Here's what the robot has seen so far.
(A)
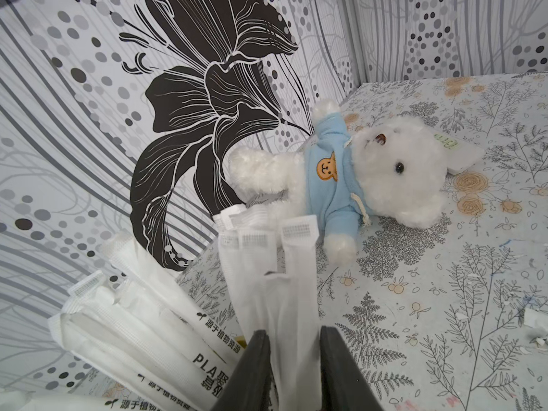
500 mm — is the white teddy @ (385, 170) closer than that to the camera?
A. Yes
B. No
A
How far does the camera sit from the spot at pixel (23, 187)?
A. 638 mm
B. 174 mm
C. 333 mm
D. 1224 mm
C
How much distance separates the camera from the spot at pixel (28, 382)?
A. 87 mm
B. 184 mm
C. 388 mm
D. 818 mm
C
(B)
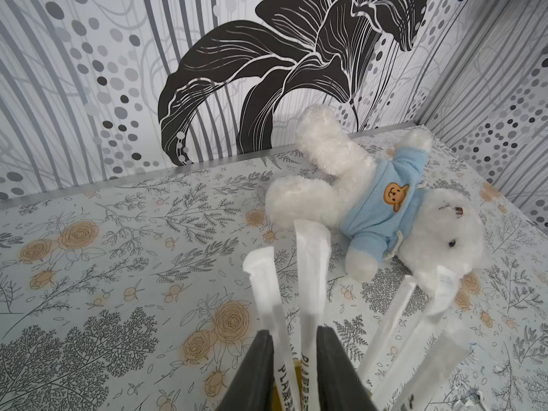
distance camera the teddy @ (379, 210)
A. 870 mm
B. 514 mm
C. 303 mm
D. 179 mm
C
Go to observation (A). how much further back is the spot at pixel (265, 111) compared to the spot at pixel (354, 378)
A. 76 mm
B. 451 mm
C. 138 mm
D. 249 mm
B
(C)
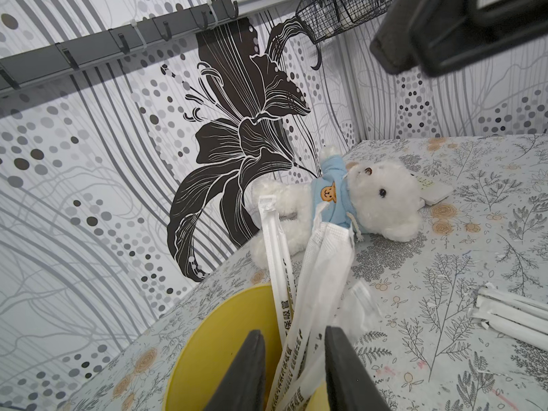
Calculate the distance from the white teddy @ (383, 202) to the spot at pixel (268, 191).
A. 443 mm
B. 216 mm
B
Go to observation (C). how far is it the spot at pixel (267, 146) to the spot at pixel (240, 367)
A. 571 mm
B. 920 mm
A
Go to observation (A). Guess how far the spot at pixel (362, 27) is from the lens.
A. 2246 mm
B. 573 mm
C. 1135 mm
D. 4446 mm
B
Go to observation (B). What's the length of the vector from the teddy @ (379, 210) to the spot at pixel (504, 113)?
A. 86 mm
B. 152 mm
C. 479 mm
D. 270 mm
C
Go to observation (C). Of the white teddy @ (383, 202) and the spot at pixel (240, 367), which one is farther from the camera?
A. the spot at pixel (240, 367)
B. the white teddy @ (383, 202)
B
